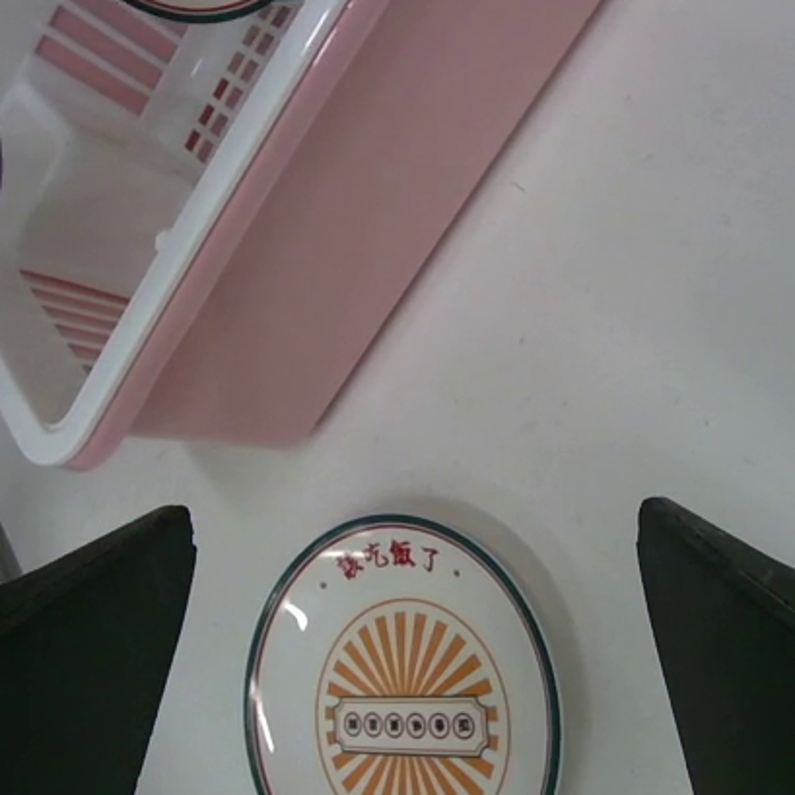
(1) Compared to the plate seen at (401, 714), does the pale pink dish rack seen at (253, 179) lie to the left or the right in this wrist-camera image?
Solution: left
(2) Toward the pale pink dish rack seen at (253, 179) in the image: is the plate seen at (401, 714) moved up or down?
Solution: up
